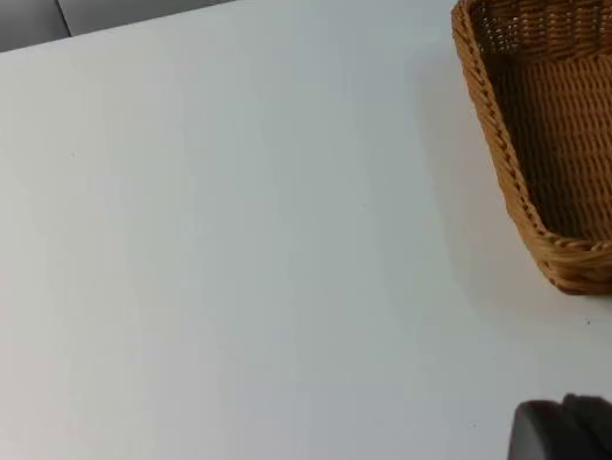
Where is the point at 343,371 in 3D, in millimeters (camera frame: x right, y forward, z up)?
(24, 453, -90)

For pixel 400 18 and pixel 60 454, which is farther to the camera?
pixel 400 18

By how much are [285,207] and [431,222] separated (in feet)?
0.370

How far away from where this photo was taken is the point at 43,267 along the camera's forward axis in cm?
53.4

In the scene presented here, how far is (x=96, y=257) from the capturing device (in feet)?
1.756

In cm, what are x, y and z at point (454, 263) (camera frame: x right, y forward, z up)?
(10.4, 50.2, -2.3)

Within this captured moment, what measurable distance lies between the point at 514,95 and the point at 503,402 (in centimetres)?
28.2

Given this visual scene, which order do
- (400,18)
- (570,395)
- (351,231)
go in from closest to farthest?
(570,395) → (351,231) → (400,18)

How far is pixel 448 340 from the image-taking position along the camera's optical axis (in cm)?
46.1

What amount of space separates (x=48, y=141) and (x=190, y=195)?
0.511 ft

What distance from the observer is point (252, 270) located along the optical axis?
0.515 m

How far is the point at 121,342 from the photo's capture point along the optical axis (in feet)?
1.585

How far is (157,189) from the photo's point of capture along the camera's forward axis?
1.896 feet

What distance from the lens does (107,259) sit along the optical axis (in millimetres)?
533

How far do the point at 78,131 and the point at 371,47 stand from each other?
280 mm

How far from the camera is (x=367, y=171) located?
0.572m

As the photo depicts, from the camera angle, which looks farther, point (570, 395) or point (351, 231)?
point (351, 231)

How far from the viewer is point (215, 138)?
61.5cm

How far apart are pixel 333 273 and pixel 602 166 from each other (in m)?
0.218

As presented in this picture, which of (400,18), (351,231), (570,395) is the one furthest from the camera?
(400,18)

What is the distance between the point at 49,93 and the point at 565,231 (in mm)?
476

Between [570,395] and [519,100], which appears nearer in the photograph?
[570,395]

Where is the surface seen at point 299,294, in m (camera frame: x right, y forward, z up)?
(-0.005, 0.496, -0.045)
